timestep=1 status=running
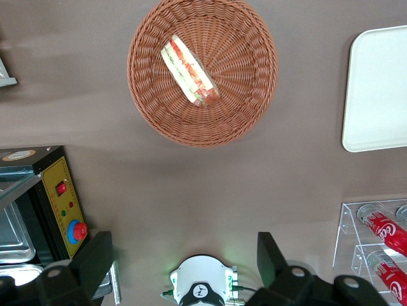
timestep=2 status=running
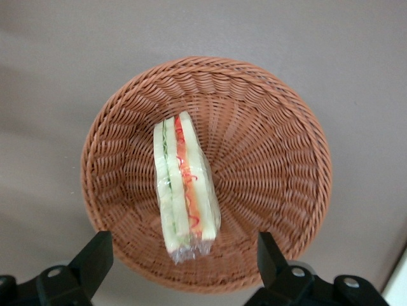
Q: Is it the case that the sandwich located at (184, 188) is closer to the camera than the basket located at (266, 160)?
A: yep
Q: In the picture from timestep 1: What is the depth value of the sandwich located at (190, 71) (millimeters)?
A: 434
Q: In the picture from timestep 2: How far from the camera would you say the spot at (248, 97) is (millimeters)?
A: 290
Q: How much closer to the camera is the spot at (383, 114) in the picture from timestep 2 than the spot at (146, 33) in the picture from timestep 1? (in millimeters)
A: 138
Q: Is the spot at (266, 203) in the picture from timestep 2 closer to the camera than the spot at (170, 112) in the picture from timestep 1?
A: yep
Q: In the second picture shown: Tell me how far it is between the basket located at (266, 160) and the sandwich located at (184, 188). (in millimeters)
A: 128
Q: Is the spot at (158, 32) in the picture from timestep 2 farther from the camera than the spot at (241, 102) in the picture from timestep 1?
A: nope
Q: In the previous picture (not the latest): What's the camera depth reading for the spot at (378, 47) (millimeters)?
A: 511
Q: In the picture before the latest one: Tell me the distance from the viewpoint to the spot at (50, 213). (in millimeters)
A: 518
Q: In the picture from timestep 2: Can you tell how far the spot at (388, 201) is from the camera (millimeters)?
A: 345
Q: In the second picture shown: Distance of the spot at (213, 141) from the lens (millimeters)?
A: 311
